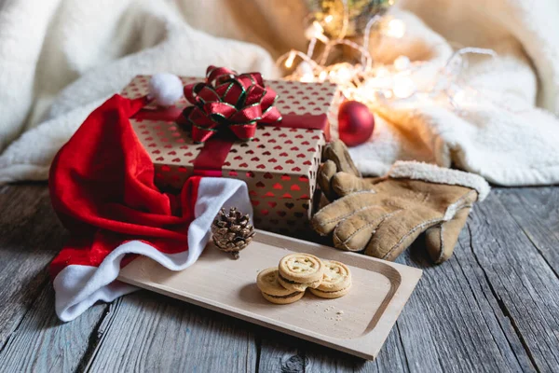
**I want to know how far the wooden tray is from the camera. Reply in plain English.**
It's roughly 87 centimeters from the lens.

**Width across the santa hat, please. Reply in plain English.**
Looks like 27 centimeters.

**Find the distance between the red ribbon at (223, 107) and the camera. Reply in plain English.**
Close to 102 centimeters.

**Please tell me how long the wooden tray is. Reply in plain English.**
Somewhere around 30 centimeters.

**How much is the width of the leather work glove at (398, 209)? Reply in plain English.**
11 centimeters, roughly.

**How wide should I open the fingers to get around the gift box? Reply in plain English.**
My estimate is 22 centimeters.

